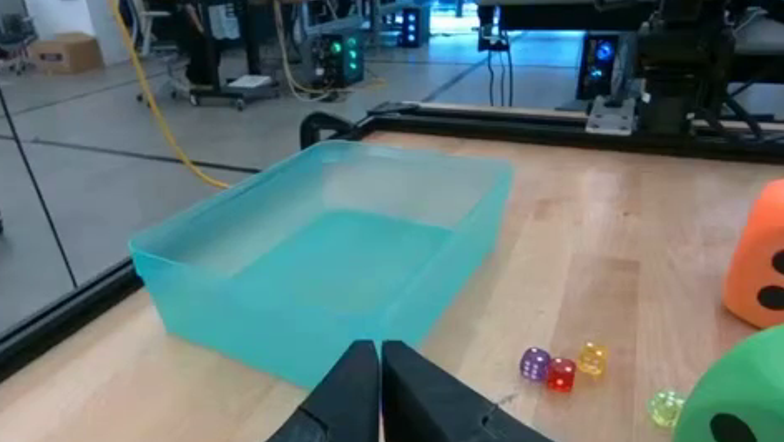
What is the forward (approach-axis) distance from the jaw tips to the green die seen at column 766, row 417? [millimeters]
60 millimeters.
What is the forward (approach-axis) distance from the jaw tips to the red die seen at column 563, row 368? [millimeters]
162 millimeters.
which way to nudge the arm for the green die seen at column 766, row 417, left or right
Right.
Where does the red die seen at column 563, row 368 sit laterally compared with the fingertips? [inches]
Right by 4.7 inches.
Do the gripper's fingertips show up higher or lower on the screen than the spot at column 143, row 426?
Higher.
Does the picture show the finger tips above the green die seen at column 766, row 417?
Yes.
